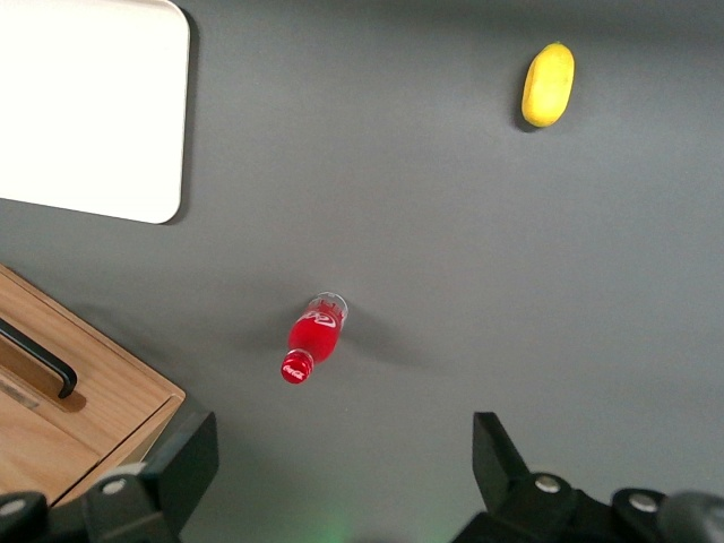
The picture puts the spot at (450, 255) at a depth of 56.9 centimetres.
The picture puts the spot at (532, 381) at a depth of 60.2 centimetres.
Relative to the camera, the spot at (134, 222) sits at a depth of 58.4 centimetres.
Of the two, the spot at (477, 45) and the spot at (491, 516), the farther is the spot at (477, 45).
